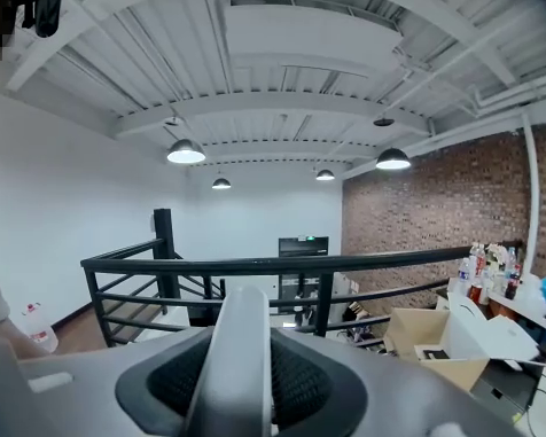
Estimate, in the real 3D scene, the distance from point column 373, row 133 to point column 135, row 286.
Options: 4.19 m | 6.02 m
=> 6.02 m
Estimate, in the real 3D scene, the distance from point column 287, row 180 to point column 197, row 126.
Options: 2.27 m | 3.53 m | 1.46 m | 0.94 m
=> 3.53 m
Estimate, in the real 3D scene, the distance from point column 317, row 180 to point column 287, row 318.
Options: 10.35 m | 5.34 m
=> 5.34 m
